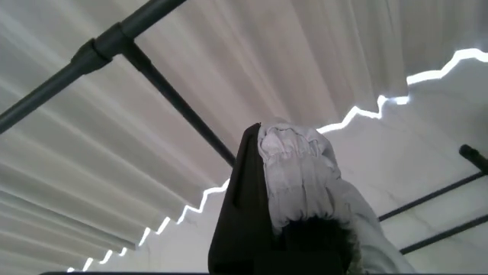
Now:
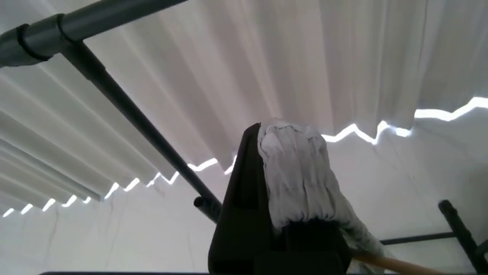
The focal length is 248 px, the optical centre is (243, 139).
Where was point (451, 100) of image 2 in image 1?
[436, 60]
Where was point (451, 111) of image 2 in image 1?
[440, 69]
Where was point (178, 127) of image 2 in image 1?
[195, 151]
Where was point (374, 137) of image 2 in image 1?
[377, 111]
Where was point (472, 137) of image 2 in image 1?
[467, 86]
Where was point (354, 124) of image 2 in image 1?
[355, 106]
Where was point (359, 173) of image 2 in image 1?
[374, 148]
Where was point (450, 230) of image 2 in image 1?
[478, 170]
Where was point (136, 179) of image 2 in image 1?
[167, 218]
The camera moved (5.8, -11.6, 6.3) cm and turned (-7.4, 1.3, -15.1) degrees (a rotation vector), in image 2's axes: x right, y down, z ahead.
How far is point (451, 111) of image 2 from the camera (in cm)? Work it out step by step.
In image 1: (440, 69)
Lens distortion: small
With the camera's turn undone = (440, 69) rotated by (7.4, -1.3, 15.1) degrees = (453, 90)
Disparity in y = 90 - 111 = -21 px
Pixels from centre = 90 - 139 = -49 px
Depth = (focal length * move down - pixels from centre * move ahead) / disparity = (248 * (-11.6) - (-49) * 6.3) / (-21) = (-2876.8 - (-308.7)) / (-21) = -2568.1 / (-21) = 122.3 cm
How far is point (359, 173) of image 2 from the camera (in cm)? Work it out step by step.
In image 1: (374, 148)
Lens distortion: small
With the camera's turn undone = (374, 148) rotated by (7.4, -1.3, 15.1) degrees = (364, 149)
Disparity in y = 149 - 173 = -24 px
Pixels from centre = 149 - 139 = 10 px
Depth = (focal length * move down - pixels from centre * move ahead) / disparity = (248 * (-11.6) - 10 * 6.3) / (-24) = (-2876.8 - 63) / (-24) = -2939.8 / (-24) = 122.5 cm
